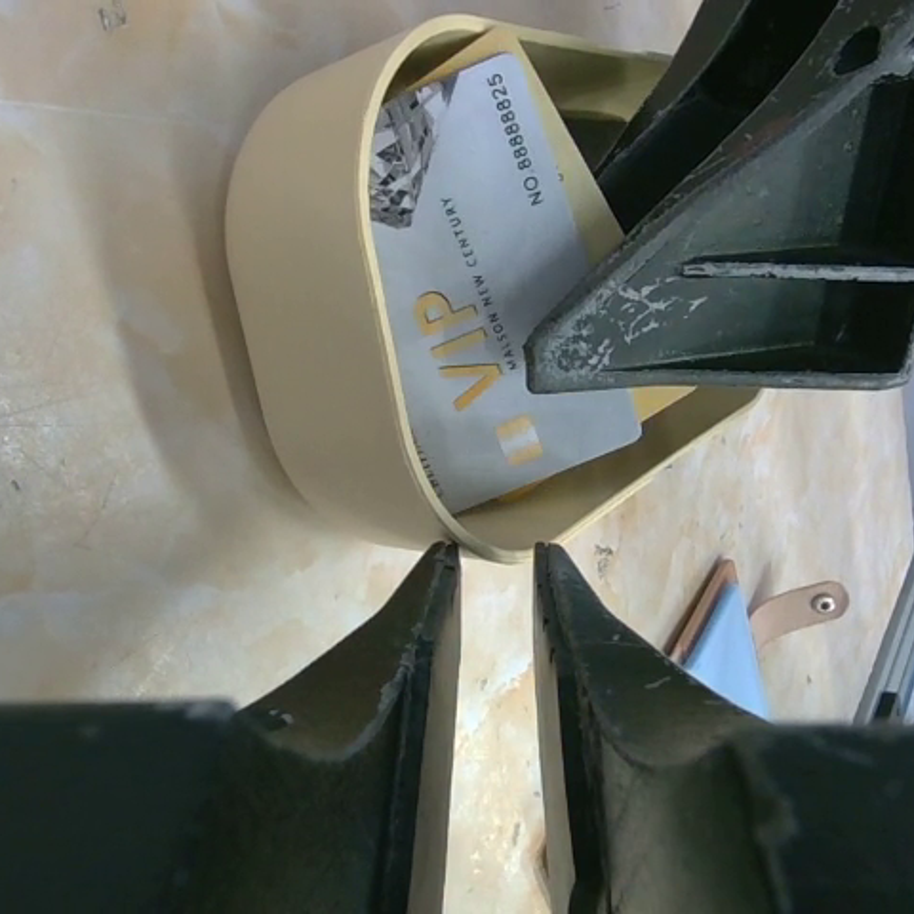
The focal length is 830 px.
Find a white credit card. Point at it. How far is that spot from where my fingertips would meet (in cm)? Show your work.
Where the fingertips would meet: at (495, 564), depth ≈ 14.9 cm
White credit card: at (473, 229), depth ≈ 16.0 cm
Ahead = object depth − fingertip depth = 16.0 − 14.9 = 1.1 cm
Right of the fingertips ≈ -0.4 cm
Down from the fingertips ≈ -6.4 cm
Straight-line distance = √(ahead² + right² + down²) = √(1.1² + (-0.4)² + (-6.4)²) = 6.5 cm
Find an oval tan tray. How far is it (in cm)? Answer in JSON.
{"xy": [305, 275], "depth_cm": 13.3}
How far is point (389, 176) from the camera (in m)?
0.153
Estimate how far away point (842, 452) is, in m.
0.499
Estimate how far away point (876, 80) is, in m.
0.143
